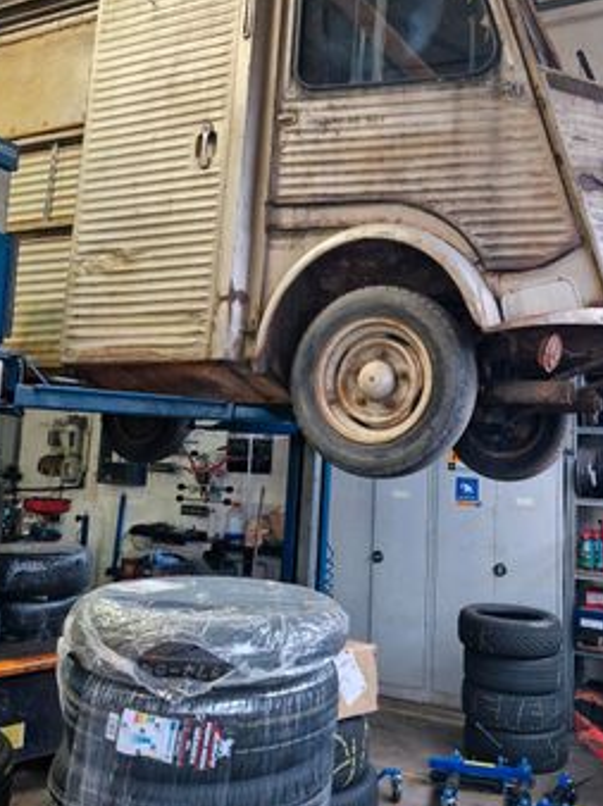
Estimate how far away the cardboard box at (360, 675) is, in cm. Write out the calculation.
Edge pixels: (357, 640), (358, 717)
True size ≈ 25.0 cm
Size in the image = √((358 - 357)² + (717 - 640)²) = 77 px
Focal length ≈ 750 px
Depth = focal length × true size / size in the image = 750 × 25.0 / 77 = 243.5 cm
